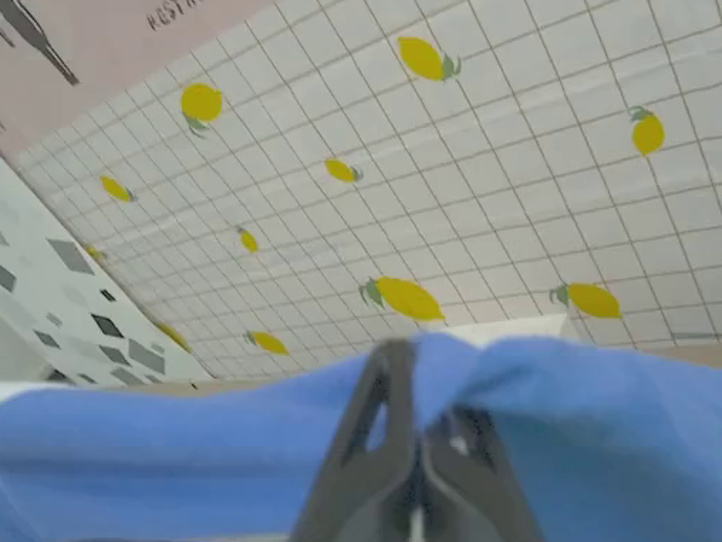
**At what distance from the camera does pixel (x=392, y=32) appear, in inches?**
Close to 28.2 inches.

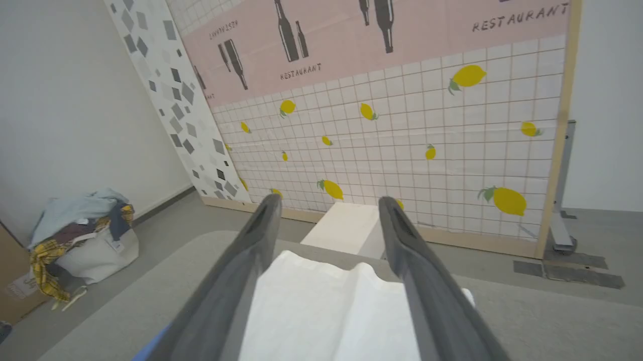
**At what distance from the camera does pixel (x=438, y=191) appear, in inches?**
Close to 31.2 inches.

